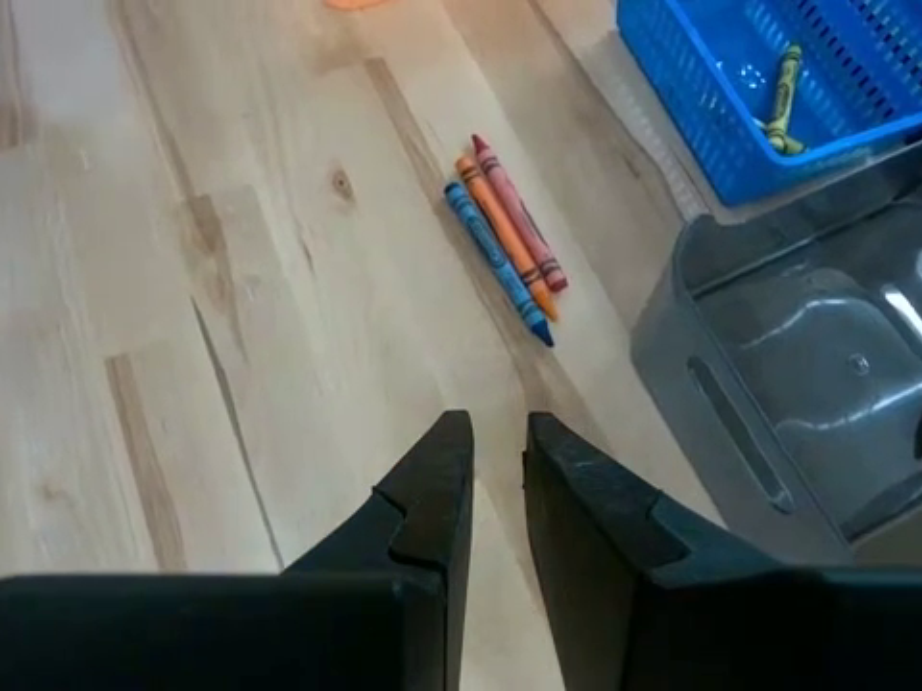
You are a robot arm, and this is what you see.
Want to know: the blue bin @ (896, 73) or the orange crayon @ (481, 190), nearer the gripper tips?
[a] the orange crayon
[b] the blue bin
[a]
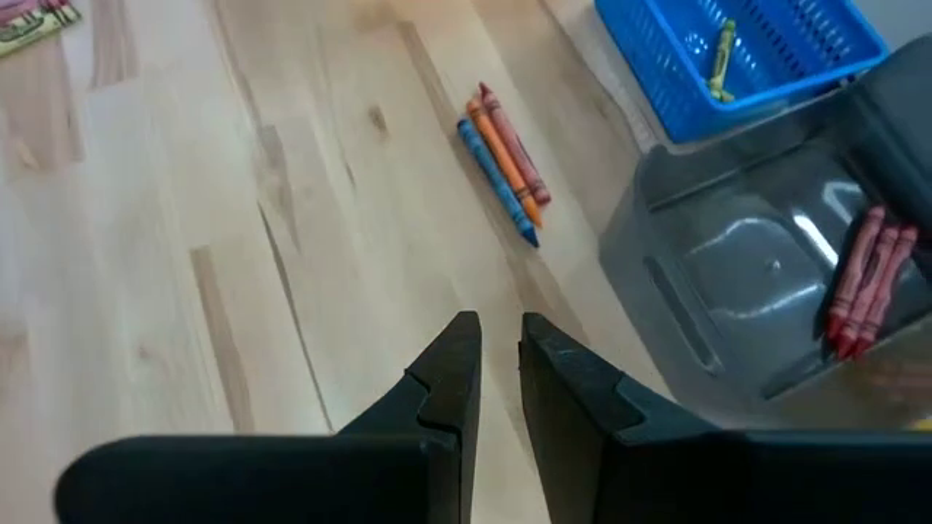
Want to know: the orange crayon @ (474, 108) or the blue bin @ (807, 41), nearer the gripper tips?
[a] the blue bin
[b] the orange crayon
[b]
